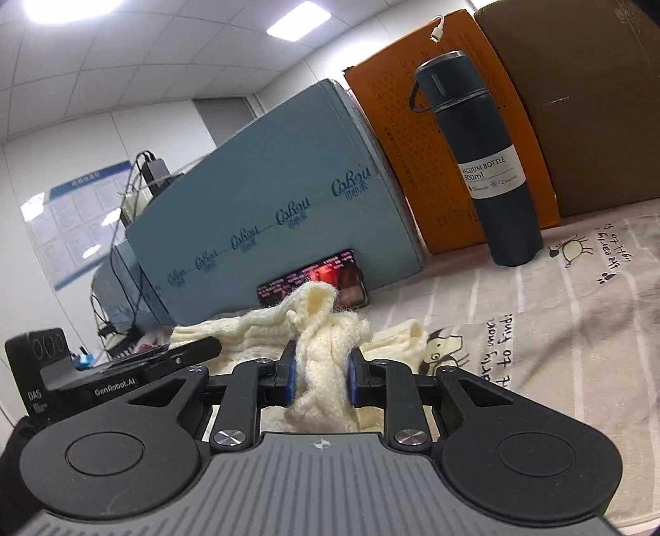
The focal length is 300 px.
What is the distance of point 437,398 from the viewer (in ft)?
0.271

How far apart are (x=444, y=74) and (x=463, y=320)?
0.223 metres

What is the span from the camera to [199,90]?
9.834ft

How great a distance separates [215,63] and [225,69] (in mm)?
278

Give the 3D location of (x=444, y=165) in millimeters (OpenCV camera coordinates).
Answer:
(151, -132, 337)

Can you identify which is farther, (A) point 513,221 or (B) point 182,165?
(B) point 182,165

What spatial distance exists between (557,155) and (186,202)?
1.696ft

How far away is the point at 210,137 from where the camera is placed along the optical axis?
326.7cm

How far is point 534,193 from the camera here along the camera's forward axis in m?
0.287

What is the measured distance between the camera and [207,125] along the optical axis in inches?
128.13

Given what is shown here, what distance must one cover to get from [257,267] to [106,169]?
2659 millimetres

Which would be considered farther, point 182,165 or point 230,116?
point 230,116

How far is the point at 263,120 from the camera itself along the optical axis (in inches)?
14.09

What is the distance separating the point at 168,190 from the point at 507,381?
0.502m

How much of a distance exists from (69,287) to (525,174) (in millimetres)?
2573

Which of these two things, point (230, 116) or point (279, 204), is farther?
point (230, 116)

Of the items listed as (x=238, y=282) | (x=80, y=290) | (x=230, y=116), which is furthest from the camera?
(x=230, y=116)

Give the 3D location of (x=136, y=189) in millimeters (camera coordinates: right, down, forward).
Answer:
(-411, -190, 583)

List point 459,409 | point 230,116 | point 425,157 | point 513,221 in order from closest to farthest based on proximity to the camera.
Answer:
point 459,409 < point 513,221 < point 425,157 < point 230,116

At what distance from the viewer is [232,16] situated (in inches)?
73.62

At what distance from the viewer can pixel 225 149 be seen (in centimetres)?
38.8

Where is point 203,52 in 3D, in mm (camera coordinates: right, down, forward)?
(-1125, -2150, 2261)

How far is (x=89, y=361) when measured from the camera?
849 millimetres
